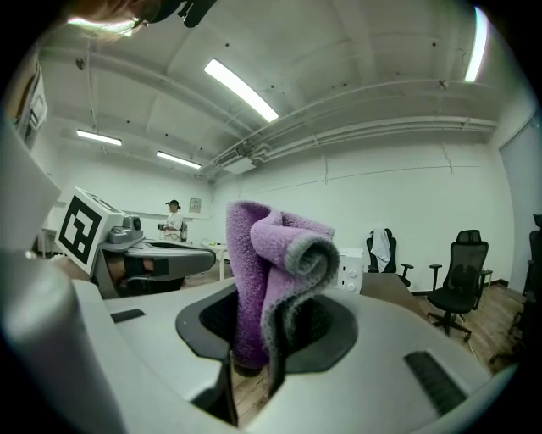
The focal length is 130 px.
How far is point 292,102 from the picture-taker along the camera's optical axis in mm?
2123

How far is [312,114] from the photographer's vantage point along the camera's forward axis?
2.09 metres

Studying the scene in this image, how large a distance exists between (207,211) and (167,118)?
3.55 m

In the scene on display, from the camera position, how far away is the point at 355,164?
2129 millimetres

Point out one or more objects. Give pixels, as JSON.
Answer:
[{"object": "cloth", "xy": [269, 275]}]

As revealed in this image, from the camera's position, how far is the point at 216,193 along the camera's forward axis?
16.530 ft

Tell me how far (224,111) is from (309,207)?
2674 millimetres

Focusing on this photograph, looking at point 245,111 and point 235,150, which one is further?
point 235,150

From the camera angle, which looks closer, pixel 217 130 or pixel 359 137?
pixel 359 137

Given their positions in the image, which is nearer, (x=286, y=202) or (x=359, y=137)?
(x=359, y=137)

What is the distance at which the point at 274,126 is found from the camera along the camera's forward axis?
103.29 inches

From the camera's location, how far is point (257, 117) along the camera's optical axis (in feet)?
8.06

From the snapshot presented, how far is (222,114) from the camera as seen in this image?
2.28 m

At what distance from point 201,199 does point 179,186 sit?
3.258ft

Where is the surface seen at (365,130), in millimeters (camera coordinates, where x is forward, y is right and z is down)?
(1631, 1575, -1439)

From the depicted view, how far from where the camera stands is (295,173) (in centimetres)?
291.4

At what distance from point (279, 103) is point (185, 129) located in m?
2.34

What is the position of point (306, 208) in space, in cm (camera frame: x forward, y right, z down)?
(265.8, 75.0, -16.2)
